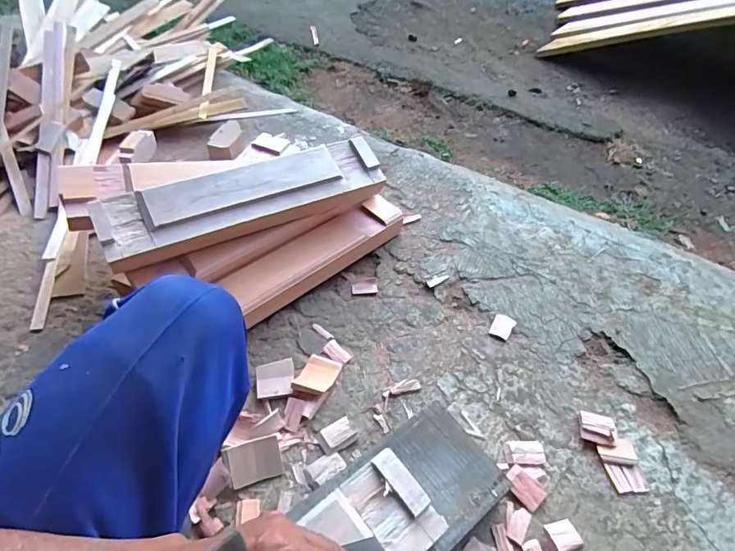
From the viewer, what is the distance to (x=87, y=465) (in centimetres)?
35.5

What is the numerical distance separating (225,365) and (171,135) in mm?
925

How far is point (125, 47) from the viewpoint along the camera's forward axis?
1.303 metres

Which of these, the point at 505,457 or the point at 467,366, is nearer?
the point at 505,457

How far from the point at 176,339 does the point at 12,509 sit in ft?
0.523

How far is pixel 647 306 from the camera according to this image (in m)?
0.877

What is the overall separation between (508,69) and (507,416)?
5.286 ft

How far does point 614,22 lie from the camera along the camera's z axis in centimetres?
197.5

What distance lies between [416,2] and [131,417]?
2548mm

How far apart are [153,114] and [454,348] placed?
91.9 cm

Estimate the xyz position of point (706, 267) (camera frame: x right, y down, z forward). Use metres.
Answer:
(0.701, -0.016, 0.959)

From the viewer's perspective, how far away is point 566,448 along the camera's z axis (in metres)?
0.696

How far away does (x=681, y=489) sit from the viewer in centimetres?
66.0

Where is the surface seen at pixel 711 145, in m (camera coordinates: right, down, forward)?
(1.141, -0.431, 1.539)

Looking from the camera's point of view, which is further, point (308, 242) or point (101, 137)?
point (101, 137)

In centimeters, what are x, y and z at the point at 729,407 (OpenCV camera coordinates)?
(58.2, 21.3, 74.6)

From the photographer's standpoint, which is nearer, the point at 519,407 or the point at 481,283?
the point at 519,407

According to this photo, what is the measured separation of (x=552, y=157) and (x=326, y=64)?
2.886 ft

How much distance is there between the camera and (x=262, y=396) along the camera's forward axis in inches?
28.19

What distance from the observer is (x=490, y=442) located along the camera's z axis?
69.4cm

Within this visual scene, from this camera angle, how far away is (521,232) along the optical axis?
1.000 meters

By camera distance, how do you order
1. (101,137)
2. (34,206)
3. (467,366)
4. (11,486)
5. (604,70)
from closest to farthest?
(11,486) < (467,366) < (34,206) < (101,137) < (604,70)

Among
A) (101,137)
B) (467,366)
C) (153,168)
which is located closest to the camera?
(467,366)
